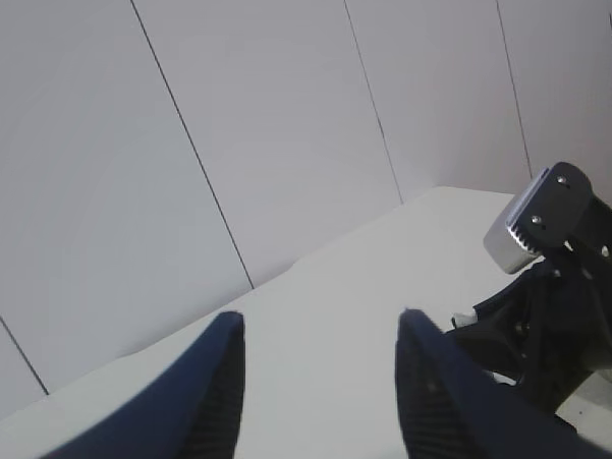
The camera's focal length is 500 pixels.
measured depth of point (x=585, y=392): 51.6 cm
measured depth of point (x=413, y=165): 115.9 cm
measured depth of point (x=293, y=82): 98.5 cm
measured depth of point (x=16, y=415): 86.5 cm
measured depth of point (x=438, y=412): 8.8 cm
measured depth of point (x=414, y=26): 107.5 cm
